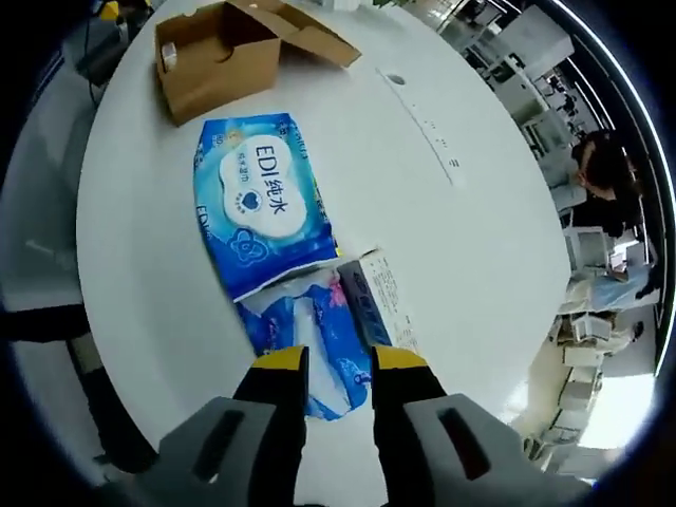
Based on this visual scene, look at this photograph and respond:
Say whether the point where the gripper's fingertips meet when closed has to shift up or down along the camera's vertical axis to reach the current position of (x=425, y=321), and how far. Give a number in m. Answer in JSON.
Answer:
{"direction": "down", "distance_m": 0.033}

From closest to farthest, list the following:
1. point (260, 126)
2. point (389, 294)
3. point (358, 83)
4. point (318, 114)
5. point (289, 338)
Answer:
point (289, 338)
point (389, 294)
point (260, 126)
point (318, 114)
point (358, 83)

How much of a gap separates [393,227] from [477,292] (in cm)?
17.2

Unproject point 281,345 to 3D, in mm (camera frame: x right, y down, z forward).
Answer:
(-42, 70, 149)

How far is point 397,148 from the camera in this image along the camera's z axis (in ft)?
0.96

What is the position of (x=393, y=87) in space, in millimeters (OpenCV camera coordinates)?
(103, -306, 329)

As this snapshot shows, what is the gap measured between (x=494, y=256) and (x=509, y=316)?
0.12 m

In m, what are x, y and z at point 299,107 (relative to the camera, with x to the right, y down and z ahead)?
(-0.055, -0.198, 0.260)

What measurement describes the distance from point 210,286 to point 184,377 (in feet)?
0.35

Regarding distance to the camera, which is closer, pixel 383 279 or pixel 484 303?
pixel 383 279

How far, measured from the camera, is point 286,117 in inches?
8.22

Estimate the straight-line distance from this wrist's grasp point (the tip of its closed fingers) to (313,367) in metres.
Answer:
0.05

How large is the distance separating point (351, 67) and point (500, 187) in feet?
1.25

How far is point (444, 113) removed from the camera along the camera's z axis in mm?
357

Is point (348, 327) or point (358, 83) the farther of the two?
point (358, 83)

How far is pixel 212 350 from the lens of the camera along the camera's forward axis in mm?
178

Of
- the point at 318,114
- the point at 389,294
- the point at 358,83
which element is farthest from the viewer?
the point at 358,83

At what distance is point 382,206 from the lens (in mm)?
263

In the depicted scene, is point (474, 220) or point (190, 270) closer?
point (190, 270)

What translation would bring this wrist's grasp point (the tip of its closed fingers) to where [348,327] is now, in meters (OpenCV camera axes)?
(-0.003, 0.014, 0.062)

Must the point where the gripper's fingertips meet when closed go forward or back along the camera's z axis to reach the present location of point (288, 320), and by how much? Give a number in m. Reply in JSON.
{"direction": "forward", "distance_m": 0.030}

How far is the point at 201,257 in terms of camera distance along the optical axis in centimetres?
19.3

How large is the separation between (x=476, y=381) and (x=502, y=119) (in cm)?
72.5

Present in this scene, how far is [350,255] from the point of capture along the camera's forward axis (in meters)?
0.24

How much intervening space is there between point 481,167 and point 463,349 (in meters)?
0.33

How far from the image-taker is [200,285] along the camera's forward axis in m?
0.19

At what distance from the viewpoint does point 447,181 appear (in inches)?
12.17
